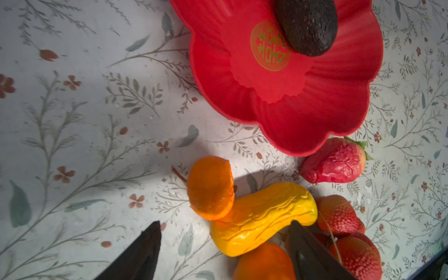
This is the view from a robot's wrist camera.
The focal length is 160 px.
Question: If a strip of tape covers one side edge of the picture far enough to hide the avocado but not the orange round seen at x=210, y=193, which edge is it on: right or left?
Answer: right

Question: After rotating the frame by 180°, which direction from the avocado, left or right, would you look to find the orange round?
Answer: right

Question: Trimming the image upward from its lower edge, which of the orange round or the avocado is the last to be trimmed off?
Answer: the avocado

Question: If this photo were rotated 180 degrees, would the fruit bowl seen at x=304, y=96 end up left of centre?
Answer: yes

